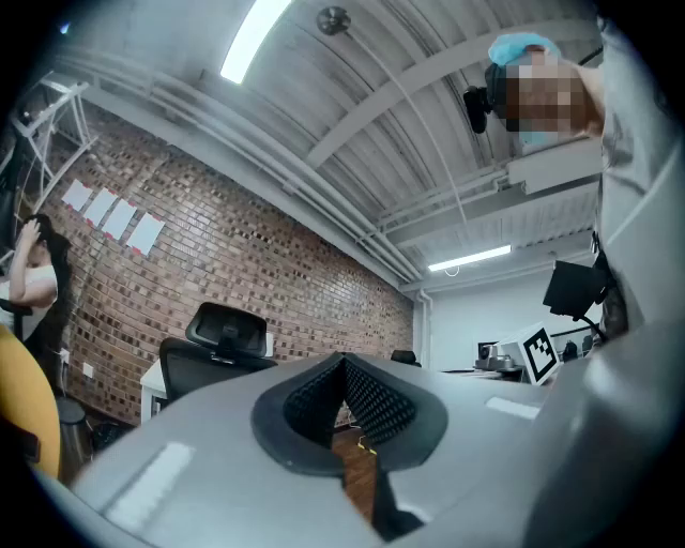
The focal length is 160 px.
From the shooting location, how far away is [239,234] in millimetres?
1249

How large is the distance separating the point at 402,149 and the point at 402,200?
0.655 m

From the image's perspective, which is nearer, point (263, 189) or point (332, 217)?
point (263, 189)

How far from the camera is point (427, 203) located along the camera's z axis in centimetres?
164.0

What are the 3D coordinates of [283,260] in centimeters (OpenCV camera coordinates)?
(-58.6, -12.6, 152.0)

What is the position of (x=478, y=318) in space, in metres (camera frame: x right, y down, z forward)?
(2.430, 0.805, 2.321)

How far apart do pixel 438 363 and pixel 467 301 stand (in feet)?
4.206

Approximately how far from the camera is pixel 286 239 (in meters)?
1.587

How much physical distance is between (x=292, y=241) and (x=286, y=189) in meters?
0.611

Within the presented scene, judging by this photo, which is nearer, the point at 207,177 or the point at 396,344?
the point at 207,177

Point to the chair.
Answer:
(214,353)

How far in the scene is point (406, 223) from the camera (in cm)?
201.0

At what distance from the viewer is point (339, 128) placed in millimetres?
1072

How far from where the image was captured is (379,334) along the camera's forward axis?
2.385 m

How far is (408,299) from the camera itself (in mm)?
3384

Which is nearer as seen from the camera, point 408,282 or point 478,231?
point 478,231

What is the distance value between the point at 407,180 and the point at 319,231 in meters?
1.197

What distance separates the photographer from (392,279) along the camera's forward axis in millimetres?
2965
